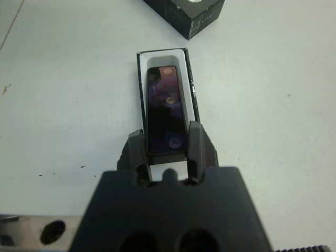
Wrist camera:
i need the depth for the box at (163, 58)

14.6 cm.

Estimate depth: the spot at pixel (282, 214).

14.2 cm.

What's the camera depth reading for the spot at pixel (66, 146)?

14.1 cm.

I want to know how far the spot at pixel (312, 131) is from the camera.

16.2 cm.

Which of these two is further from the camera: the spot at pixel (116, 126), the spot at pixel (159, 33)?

The spot at pixel (159, 33).

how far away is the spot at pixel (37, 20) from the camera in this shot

16.8 cm.

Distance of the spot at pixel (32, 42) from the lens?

16.1 cm.

